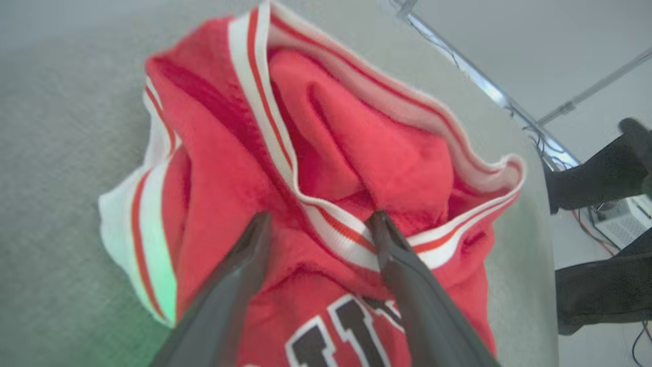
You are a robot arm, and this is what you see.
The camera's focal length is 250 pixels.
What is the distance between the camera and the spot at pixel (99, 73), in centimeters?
Estimated at 15.9 cm.
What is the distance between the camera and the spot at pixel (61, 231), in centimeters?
Estimated at 10.8 cm.
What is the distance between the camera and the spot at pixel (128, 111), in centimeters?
Estimated at 15.2 cm.
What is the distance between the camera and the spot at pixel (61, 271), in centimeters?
Estimated at 10.1 cm.
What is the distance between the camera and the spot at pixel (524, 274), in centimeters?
Estimated at 24.2 cm.
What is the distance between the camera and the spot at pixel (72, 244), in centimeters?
Estimated at 10.7 cm.
